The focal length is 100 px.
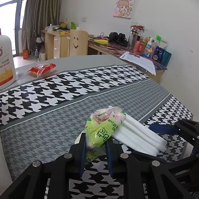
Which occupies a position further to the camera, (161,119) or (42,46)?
(42,46)

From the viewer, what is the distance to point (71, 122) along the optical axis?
0.166 m

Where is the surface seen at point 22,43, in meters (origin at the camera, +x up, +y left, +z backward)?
(1.732, 2.240, -2.164)

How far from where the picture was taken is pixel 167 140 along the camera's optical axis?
0.560 ft

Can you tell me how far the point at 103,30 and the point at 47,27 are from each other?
1.681m

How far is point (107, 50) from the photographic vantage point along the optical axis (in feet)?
2.050

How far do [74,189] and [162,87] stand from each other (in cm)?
43.3

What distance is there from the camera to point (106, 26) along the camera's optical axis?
121.4 centimetres

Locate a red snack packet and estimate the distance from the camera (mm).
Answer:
[41,69], 243 mm

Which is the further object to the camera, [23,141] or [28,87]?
[28,87]

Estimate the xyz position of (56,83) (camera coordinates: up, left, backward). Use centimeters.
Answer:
(4.2, 10.6, -24.3)

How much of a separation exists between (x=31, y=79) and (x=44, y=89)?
7.3 centimetres

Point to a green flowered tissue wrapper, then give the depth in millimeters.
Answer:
(103, 126), 106 millimeters

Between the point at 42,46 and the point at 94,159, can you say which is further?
the point at 42,46

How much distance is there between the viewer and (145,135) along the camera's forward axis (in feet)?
0.484

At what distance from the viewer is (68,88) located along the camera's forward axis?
0.778 ft

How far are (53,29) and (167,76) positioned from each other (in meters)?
2.347

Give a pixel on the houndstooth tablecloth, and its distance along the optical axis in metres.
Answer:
(60, 95), 0.211 metres

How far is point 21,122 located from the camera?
14.0cm

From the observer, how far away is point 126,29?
1004mm
